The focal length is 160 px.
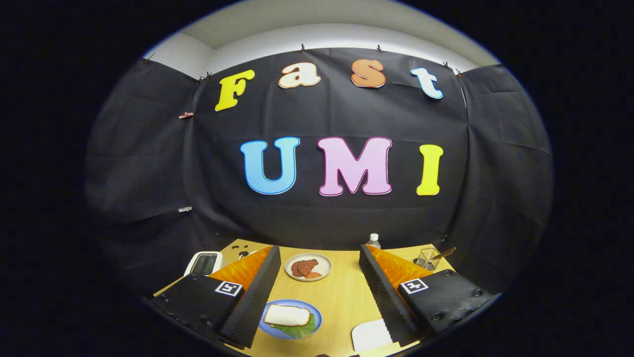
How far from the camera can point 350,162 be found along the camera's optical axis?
0.756 m

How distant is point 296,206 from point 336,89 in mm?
751

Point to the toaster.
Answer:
[202, 263]

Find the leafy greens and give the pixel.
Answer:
(300,331)

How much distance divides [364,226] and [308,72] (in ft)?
3.488

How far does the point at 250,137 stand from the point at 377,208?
82.1 cm

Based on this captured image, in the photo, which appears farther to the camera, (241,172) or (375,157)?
(241,172)

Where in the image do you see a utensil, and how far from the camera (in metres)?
(429, 261), 0.475 metres

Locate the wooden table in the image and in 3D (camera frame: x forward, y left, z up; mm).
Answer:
(342, 297), at (430, -72, -449)

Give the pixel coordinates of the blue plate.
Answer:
[314,312]

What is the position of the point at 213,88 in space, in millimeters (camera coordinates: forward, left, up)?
(832, 842, 865)

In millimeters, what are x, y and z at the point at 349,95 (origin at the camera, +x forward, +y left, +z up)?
(727, -148, 537)

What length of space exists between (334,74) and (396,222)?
3.299 feet

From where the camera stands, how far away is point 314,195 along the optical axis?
0.809 metres

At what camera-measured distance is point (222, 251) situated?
726 mm

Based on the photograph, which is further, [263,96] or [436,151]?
[263,96]

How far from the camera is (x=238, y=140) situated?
2.746 ft

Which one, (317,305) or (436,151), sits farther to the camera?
(436,151)

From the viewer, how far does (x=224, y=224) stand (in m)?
0.941

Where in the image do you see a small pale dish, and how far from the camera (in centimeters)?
(321,270), 60.3 centimeters

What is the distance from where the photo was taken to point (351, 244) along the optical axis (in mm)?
818

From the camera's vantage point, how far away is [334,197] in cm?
79.6

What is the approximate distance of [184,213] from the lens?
82.3 centimetres
